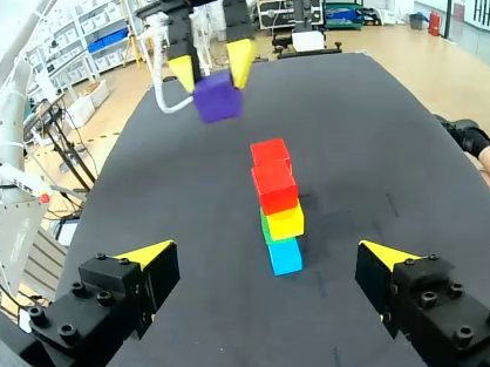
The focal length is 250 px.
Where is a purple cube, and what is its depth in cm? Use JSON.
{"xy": [218, 99], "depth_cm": 17.9}
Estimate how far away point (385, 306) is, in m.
0.07
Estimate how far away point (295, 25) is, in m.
2.41
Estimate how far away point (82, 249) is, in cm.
28.0
